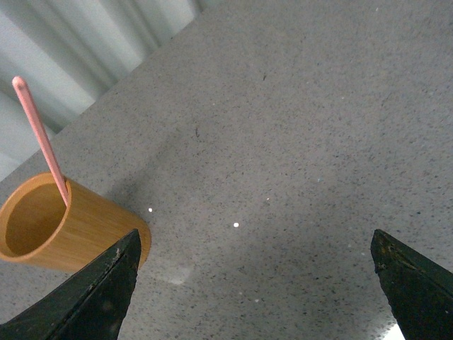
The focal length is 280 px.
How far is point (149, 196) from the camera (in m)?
0.374
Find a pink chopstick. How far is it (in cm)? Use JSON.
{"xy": [19, 84], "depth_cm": 18.3}
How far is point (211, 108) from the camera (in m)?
0.417
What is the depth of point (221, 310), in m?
0.285
